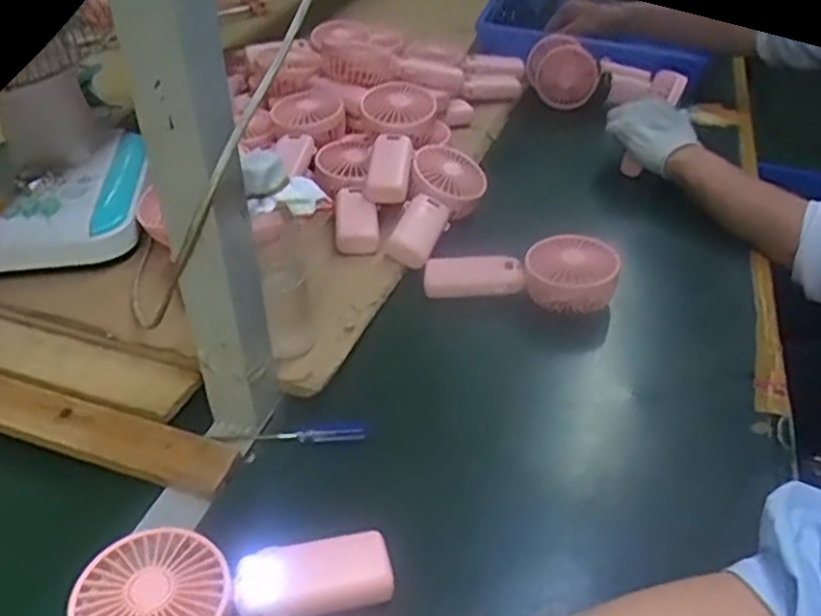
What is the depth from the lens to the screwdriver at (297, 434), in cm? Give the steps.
Opposite edges: (214, 439), (367, 430)
True size across the line of sight ≈ 11.9 cm
Size in the image = √((367 - 214)² + (439 - 430)²) = 153 px
Focal length ≈ 710 px
Depth = focal length × true size / size in the image = 710 × 11.9 / 153 = 55.2 cm
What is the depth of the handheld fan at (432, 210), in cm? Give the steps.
Opposite edges: (452, 147), (413, 269)
True size across the line of sight ≈ 13.7 cm
Size in the image = √((452 - 413)² + (269 - 147)²) = 128 px
Depth = focal length × true size / size in the image = 710 × 13.7 / 128 = 76.0 cm
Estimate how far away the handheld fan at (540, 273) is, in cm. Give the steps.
Opposite edges: (424, 267), (619, 277)
True size across the line of sight ≈ 19.1 cm
Size in the image = √((619 - 424)² + (277 - 267)²) = 195 px
Depth = focal length × true size / size in the image = 710 × 19.1 / 195 = 69.5 cm
